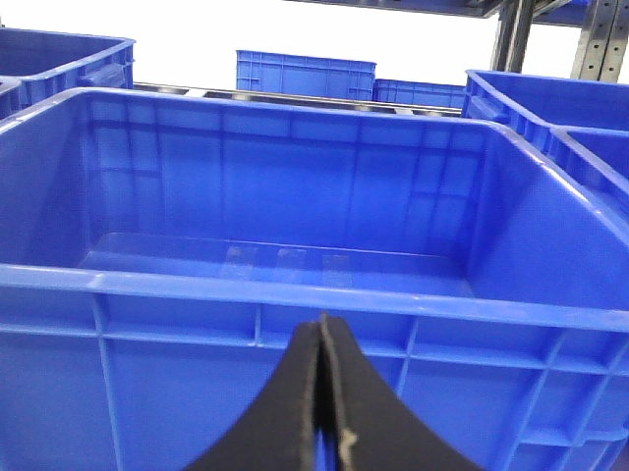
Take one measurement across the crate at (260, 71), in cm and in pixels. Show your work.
True size ≈ 43.1 cm
Edge pixels: (237, 69), (372, 81)
Apparent size = sqrt((372 - 237)^2 + (81 - 69)^2) = 136 px
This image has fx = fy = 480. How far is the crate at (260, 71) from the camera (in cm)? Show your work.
Distance from the camera = focal length * true size / apparent size = 480 * 43.1 / 136 = 152.1 cm
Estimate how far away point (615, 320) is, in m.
0.206
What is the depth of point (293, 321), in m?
0.213
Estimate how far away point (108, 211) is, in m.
0.528
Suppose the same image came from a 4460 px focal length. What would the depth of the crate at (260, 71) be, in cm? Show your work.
Distance from the camera = focal length * true size / apparent size = 4460 * 43.1 / 136 = 1413.4 cm
